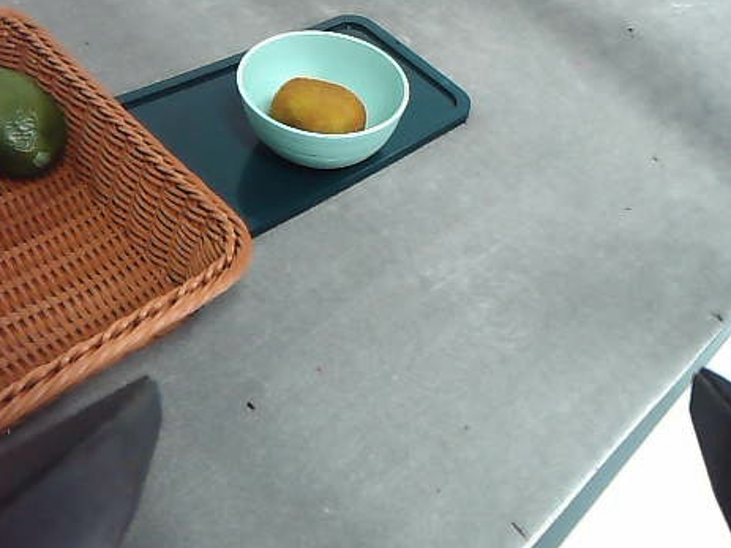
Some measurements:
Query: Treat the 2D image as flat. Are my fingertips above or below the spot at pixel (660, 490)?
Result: above
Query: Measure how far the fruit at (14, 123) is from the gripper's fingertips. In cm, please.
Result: 40.0 cm
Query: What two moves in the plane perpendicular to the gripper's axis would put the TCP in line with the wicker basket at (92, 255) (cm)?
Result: 20.4 cm to the left, then 10.1 cm down
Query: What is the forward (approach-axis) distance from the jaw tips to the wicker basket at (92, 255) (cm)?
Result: 29.5 cm
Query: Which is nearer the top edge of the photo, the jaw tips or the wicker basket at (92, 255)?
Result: the wicker basket at (92, 255)
